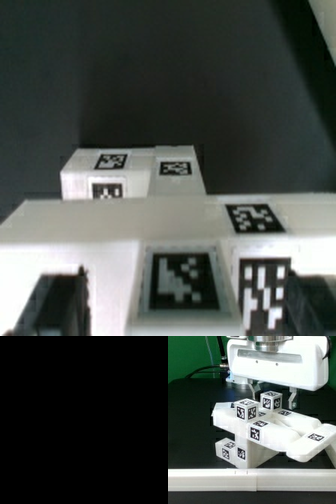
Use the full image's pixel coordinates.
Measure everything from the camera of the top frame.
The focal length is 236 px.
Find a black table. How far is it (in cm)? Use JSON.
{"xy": [165, 75], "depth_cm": 17.6}
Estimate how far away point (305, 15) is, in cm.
16.9
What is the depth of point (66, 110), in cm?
17.9
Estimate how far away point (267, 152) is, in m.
0.182
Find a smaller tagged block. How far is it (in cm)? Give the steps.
Pixel: (132, 173)
Edge pixels: (60, 174), (150, 174)
Size in pixels = 150 - 60 = 90 px
True size ≈ 4.9 cm
Depth = focal length * true size / size in pixels = 236 * 4.9 / 90 = 12.8 cm
